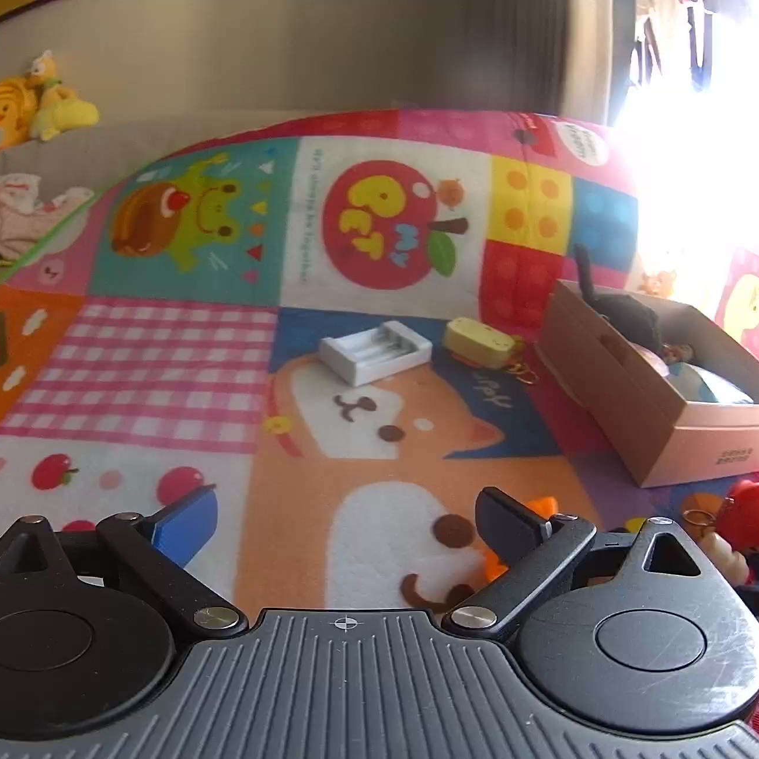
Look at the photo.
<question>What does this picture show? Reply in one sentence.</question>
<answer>A gripper faces a colourful cartoon-patterned mat with a few small items and an open box of things on it.</answer>
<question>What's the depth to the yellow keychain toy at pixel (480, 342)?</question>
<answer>323 mm.</answer>
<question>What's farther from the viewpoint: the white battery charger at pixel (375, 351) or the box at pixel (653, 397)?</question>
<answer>The white battery charger.</answer>
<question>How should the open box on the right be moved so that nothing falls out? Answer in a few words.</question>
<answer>Keep it upright and level.</answer>
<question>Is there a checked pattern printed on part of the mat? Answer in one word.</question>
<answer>Yes</answer>
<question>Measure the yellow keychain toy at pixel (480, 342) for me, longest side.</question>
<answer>58 mm.</answer>
